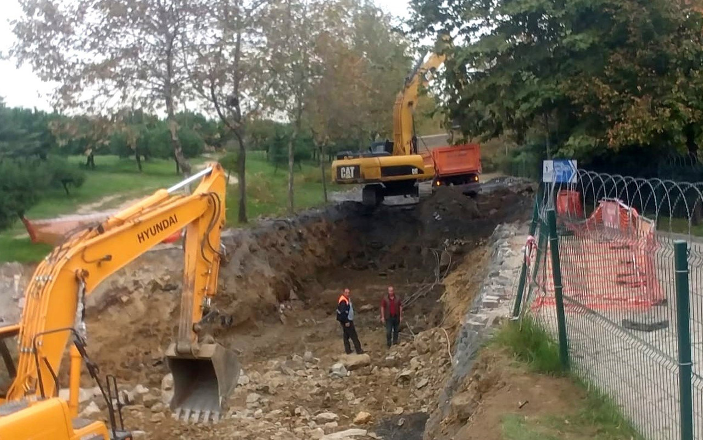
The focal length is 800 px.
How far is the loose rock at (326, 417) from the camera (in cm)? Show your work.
Endpoints: (314, 418), (339, 416)
Physical size ~ 37.0 cm
Size in pixels = sqrt((339 - 314)**2 + (418 - 416)**2) = 25 px
Distance from the camera = focal length * physical size / size in pixels = 800 * 37.0 / 25 = 1184.0 cm
